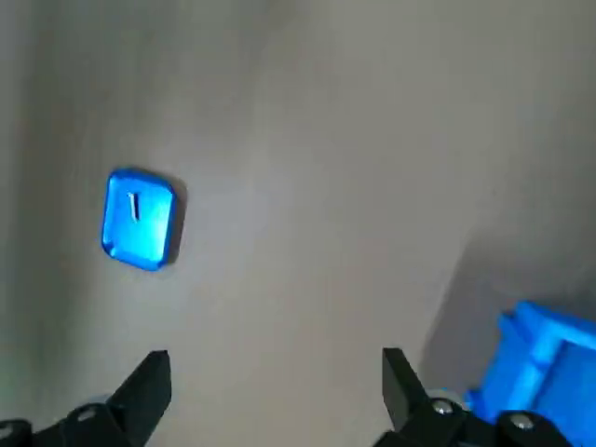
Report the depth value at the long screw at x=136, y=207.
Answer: Approximately 41.2 centimetres.
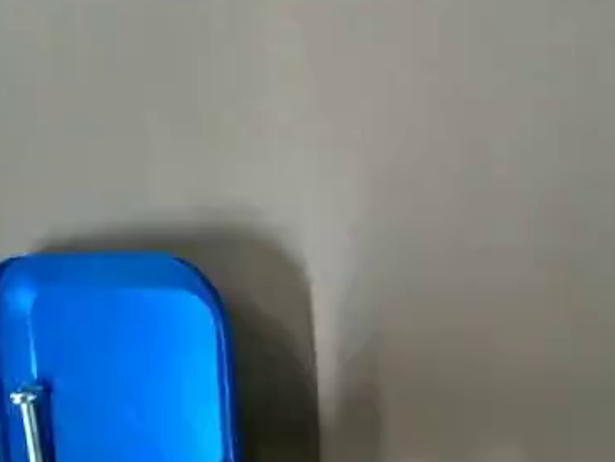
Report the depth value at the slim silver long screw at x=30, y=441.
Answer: Approximately 17.3 centimetres.
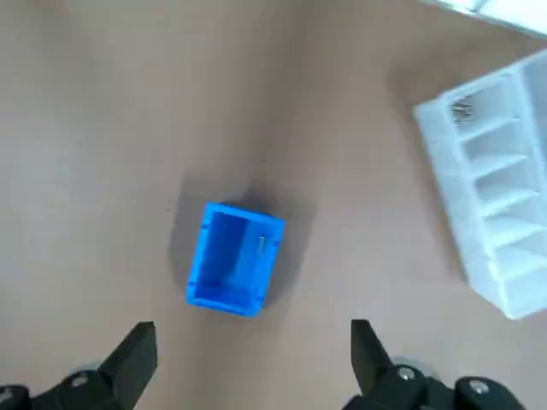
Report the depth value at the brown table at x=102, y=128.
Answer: Approximately 51.3 centimetres.
